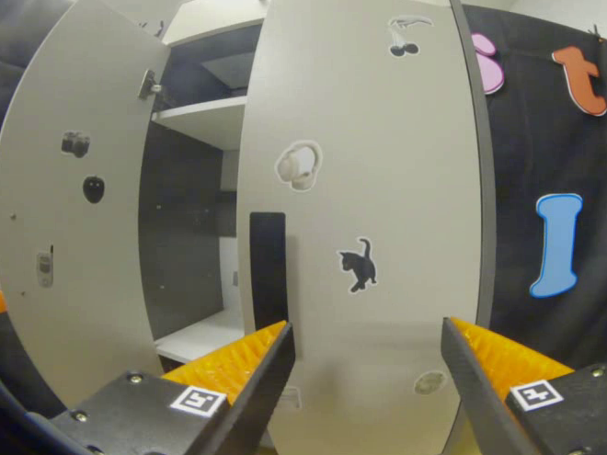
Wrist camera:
<question>what is distance of the black cat at 357,266 to the camera
[A] 11.2 inches [B] 104.2 inches [C] 23.6 inches [D] 49.6 inches</question>
<answer>A</answer>
<question>Estimate the depth separation of point 165,17 relative to point 471,150.
[A] 4.8 inches [B] 20.0 inches [C] 9.8 inches</question>
<answer>B</answer>
<question>Roughly how far is the black cat at 357,266 from point 117,142 in the actual scene?
[A] 28.8 inches [B] 15.3 inches</question>
<answer>B</answer>
<question>How far does point 143,165 lie from the point of view of this shot?
[A] 76.9 inches [B] 36.6 inches [C] 17.4 inches [D] 8.3 inches</question>
<answer>C</answer>
<question>Point 471,150 from point 165,17, distance?
[A] 162.9 inches [B] 88.7 inches [C] 26.3 inches [D] 48.3 inches</question>
<answer>D</answer>
<question>Taking point 159,248 as the closer one, how much farther is point 224,164?
[A] 8.1 inches [B] 5.6 inches [C] 3.8 inches</question>
<answer>A</answer>
<question>Tell me how far into the scene point 475,230 sits, measured from the camera.
[A] 10.9 inches [B] 50.5 inches [C] 23.5 inches</question>
<answer>A</answer>
<question>Taking depth into account, what's the distance between point 159,248 and point 475,230?
[A] 19.9 inches [B] 36.8 inches</question>
<answer>A</answer>
